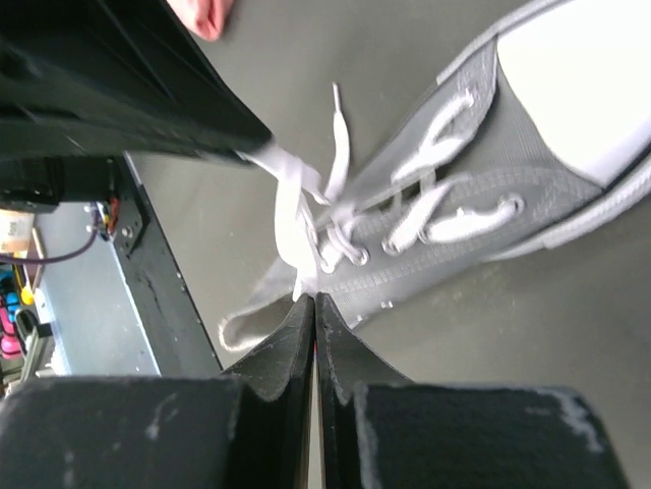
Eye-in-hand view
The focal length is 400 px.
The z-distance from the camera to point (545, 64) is 0.139 m.
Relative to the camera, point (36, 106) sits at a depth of 0.128 m.
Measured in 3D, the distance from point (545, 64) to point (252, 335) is 0.192 m.
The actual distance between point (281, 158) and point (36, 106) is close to 0.084 m.
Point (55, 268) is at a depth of 0.741 m.
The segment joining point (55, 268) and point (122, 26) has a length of 0.751 m.
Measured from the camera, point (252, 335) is 0.233 m away.
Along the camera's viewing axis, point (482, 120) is 0.155 m out.
